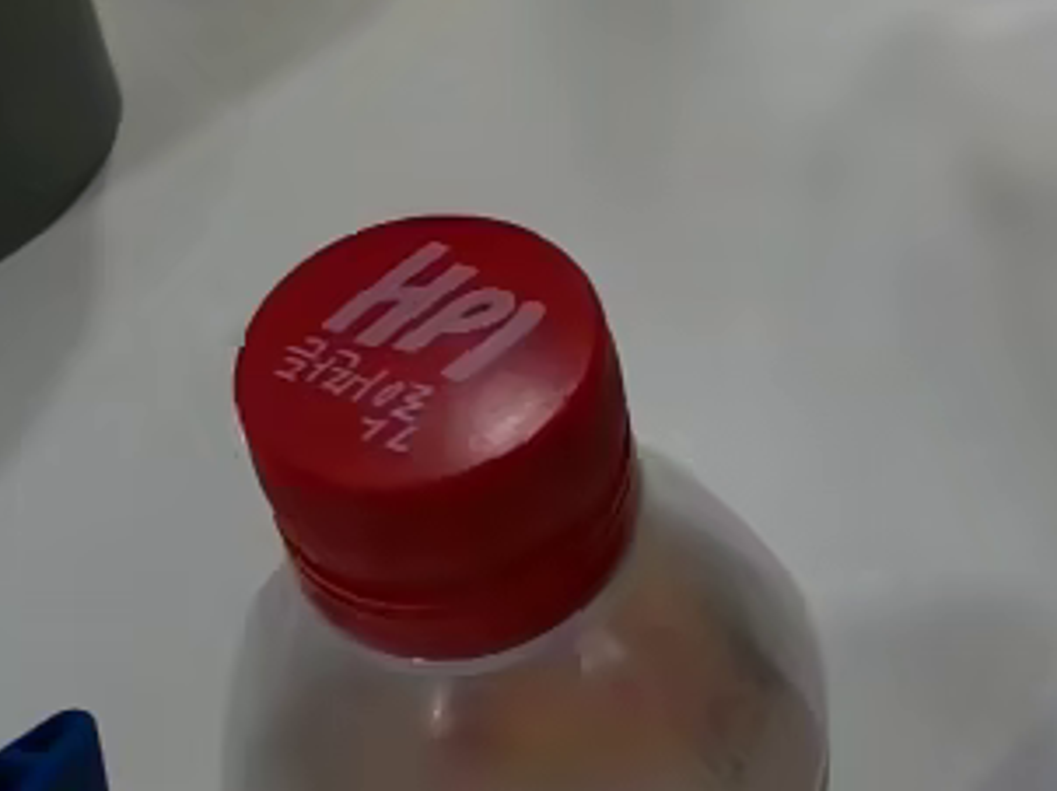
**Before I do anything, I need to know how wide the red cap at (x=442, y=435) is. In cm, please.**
3 centimeters

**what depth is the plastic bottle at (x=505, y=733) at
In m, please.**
0.12 meters

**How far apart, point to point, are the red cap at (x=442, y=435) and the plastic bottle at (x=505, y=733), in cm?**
4 centimeters

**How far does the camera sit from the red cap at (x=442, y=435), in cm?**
10 centimeters

